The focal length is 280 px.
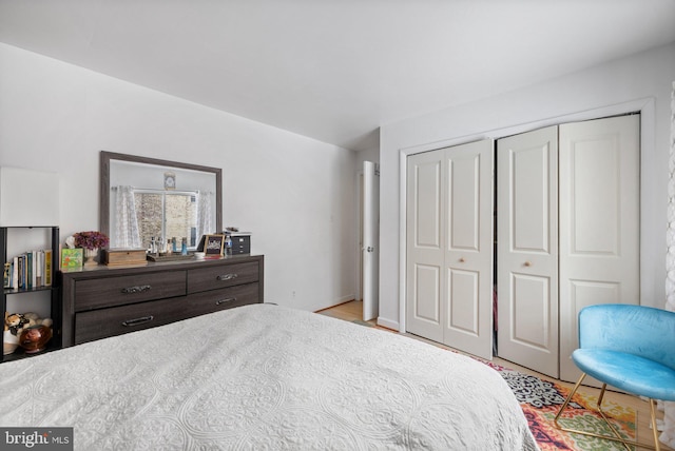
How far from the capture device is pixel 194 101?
2902 mm

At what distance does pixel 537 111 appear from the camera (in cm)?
250

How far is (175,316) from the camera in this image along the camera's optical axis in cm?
229

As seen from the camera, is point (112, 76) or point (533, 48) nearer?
point (533, 48)

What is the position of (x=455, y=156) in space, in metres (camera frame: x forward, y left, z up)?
(2.95, -1.23, 0.72)

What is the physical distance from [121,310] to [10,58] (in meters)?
1.95

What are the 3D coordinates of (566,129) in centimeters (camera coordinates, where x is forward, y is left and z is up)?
(233, -190, 80)

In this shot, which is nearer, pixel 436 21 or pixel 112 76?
pixel 436 21

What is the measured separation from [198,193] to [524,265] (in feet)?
10.7

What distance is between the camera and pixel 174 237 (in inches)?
109

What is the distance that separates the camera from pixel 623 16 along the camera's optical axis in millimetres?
1714

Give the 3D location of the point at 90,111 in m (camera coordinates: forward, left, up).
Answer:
(2.31, 2.03, 0.94)

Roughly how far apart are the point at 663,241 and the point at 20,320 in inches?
176

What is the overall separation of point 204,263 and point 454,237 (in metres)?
2.47

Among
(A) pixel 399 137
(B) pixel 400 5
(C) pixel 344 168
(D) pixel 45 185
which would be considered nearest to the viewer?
(B) pixel 400 5

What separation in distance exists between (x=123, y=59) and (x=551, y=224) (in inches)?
145

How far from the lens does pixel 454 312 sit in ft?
9.76

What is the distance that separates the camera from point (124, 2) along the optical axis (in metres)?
1.60

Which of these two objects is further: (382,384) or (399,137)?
(399,137)

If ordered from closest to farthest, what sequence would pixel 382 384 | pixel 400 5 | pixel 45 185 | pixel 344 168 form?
1. pixel 382 384
2. pixel 400 5
3. pixel 45 185
4. pixel 344 168

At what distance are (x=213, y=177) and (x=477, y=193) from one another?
2.77m

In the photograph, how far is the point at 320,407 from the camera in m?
0.83

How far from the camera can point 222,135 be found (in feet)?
10.3
